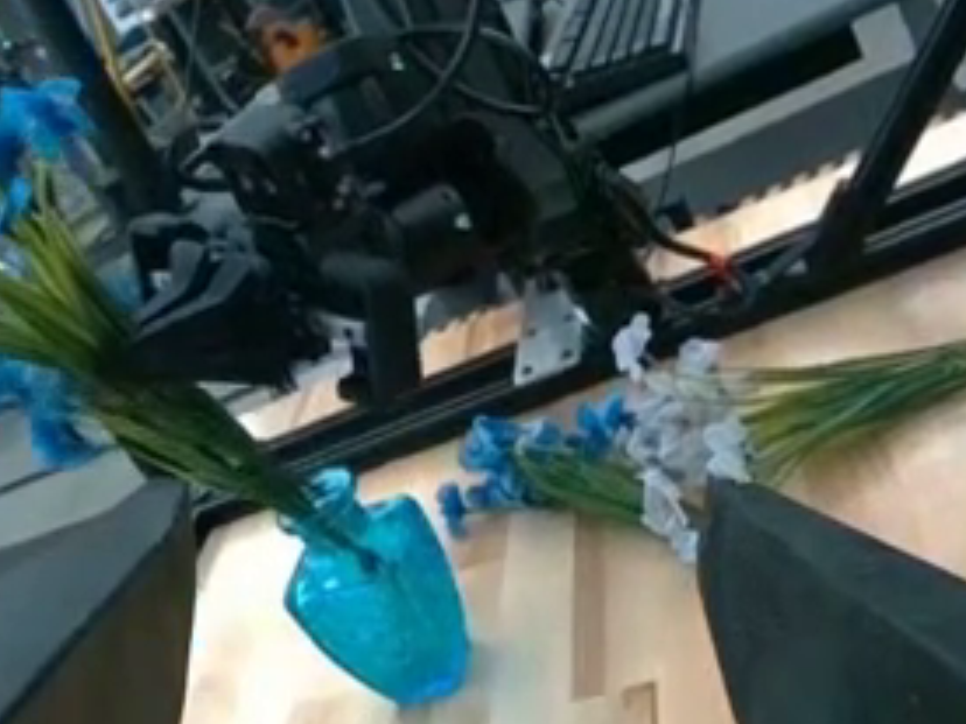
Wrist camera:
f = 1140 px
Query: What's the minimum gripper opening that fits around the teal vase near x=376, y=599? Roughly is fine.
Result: 8 cm
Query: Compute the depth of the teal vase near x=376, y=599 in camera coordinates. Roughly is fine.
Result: 57 cm
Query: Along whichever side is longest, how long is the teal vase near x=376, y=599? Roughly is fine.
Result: 13 cm
